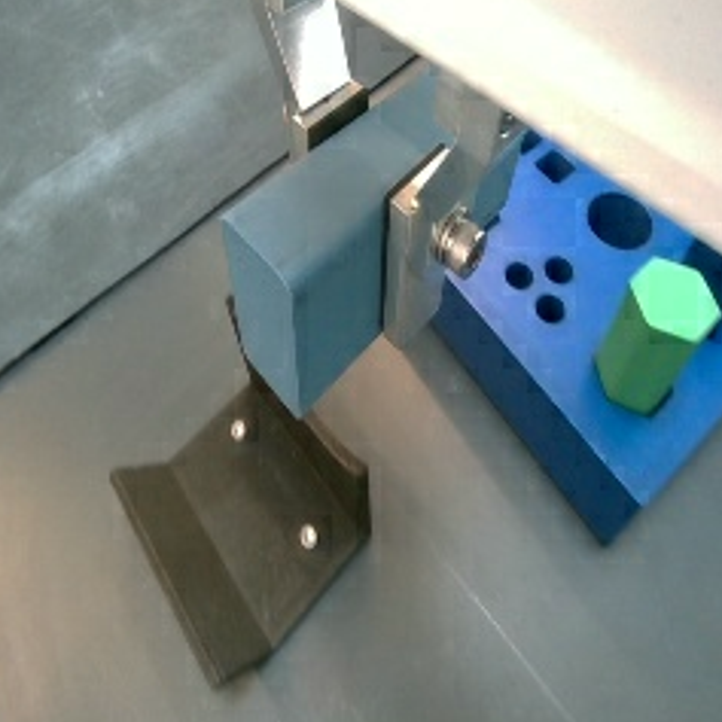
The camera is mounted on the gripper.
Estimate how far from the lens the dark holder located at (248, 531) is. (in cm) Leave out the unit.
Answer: 29.2
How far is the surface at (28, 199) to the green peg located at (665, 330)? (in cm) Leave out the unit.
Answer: 43.4
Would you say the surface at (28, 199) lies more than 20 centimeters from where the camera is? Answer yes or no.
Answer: Yes.
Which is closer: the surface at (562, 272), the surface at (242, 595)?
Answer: surface at (242, 595)
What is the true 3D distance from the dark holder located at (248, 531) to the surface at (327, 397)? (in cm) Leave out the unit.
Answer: 8.9
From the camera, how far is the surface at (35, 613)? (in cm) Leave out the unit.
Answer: 28.2
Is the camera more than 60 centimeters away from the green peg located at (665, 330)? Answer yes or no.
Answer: No.
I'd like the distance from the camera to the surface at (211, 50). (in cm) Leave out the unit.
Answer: 42.1
